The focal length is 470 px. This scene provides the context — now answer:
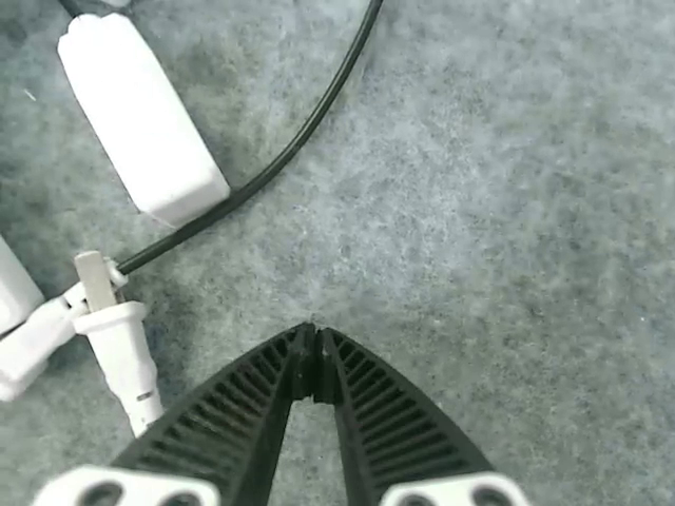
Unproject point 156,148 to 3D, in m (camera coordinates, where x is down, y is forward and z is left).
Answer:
(-0.029, 0.130, 0.052)

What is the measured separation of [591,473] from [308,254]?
11.0 cm

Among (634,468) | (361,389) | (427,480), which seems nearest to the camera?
(427,480)

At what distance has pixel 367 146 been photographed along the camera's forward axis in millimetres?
156

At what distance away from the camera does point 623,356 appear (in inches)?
5.90

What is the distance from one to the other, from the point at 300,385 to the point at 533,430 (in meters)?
0.078

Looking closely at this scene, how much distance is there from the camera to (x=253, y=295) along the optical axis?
14.9 cm

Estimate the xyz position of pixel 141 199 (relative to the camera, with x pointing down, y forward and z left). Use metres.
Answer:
(-0.014, 0.125, 0.054)

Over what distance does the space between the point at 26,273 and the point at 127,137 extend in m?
0.050

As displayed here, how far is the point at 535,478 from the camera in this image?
145mm

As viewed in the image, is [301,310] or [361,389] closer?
[361,389]

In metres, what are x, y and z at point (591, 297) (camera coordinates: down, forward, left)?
(0.014, 0.152, -0.077)

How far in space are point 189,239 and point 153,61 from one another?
0.172ft

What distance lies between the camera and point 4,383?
0.128 meters

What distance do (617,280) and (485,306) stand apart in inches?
1.71

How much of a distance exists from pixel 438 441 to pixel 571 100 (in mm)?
126

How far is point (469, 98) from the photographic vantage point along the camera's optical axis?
0.522 ft

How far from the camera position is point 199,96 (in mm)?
155

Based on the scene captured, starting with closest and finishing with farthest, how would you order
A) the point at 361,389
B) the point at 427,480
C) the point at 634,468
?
the point at 427,480 < the point at 361,389 < the point at 634,468

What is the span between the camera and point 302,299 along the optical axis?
14.9cm

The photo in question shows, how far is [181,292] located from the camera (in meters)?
0.148

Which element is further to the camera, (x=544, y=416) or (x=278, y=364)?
(x=544, y=416)

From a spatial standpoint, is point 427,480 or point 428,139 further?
point 428,139
